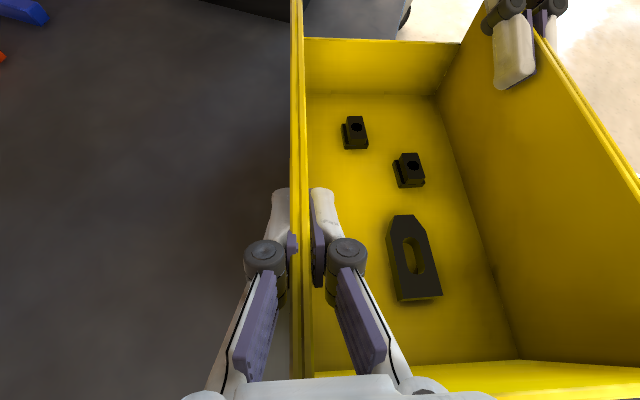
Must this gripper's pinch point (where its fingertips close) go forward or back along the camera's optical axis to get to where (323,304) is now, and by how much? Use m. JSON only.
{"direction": "forward", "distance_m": 0.072}

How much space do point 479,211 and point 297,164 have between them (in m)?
0.190

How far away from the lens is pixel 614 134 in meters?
1.020

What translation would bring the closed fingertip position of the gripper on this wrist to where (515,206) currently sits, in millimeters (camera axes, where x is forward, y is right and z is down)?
(66, 149, -7)

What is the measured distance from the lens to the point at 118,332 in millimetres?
221

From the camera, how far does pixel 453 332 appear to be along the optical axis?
0.671ft

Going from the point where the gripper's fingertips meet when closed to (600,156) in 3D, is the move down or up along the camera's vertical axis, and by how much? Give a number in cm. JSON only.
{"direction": "up", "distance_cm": 3.4}

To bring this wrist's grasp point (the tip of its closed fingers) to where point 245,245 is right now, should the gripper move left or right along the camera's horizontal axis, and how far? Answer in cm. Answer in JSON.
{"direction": "left", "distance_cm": 6.0}

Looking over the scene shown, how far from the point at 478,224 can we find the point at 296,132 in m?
0.193

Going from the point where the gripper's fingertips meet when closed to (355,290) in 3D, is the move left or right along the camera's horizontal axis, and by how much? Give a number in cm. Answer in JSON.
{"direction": "right", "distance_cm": 1.9}

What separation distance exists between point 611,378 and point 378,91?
0.281 meters

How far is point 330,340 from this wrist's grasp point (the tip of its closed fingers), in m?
0.108

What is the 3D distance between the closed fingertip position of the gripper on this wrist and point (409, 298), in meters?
0.113

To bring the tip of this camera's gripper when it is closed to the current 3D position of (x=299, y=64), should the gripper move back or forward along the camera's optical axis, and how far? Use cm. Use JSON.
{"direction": "forward", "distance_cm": 2.0}

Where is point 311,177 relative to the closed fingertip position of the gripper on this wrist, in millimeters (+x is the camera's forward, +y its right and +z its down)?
(122, 0, -32)

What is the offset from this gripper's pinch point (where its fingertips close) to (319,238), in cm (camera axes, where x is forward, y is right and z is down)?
(-2.8, 0.8, 0.3)

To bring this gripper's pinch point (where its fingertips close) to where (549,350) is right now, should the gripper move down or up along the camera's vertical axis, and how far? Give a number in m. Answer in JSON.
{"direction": "down", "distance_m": 0.083}

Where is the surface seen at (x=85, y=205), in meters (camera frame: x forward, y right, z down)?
(0.263, -0.221, 0.005)

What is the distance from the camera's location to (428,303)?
21.3cm

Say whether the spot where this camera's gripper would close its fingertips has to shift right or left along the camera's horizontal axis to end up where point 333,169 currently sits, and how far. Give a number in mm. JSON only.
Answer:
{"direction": "right", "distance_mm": 21}
